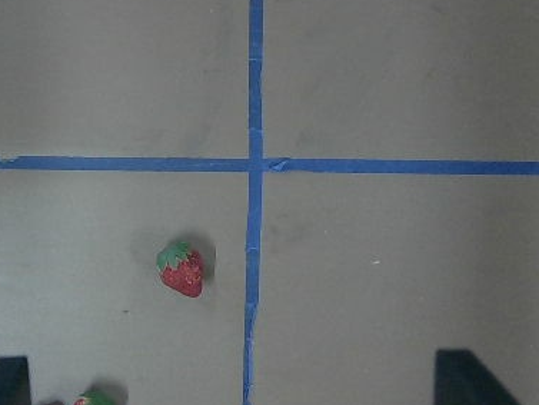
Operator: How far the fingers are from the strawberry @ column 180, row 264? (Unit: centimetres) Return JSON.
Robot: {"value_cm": 29.6}
